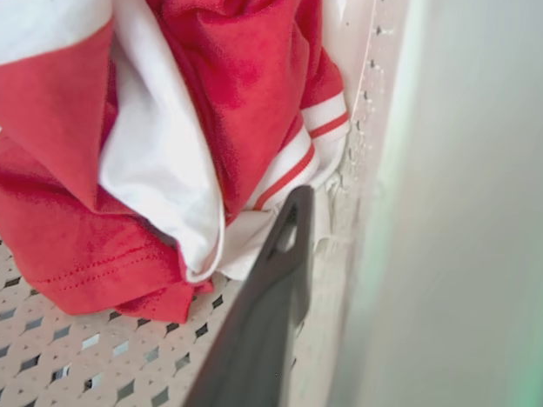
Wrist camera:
The estimated depth of the surface at x=125, y=278 from the camera is 17.4 centimeters.
In this image, the depth of the surface at x=113, y=247 is roughly 16.8 centimeters.
The estimated depth of the surface at x=71, y=216 from the camera is 16.3 centimeters.
The 3D distance between the surface at x=71, y=216 and the surface at x=137, y=234 comes to 2.2 centimeters.
